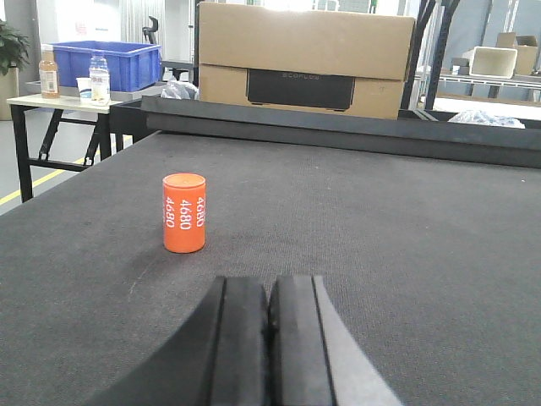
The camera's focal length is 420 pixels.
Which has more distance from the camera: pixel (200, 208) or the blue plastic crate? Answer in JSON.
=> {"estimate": "blue plastic crate"}
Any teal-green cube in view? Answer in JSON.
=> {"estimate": false}
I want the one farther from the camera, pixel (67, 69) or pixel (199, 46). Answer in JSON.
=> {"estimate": "pixel (67, 69)"}
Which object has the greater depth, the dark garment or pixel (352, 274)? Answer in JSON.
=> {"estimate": null}
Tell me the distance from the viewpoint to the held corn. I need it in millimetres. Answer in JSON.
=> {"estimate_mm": null}
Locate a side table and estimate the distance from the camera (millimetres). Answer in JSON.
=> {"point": [51, 103], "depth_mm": 1510}
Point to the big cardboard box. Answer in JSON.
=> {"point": [305, 60]}
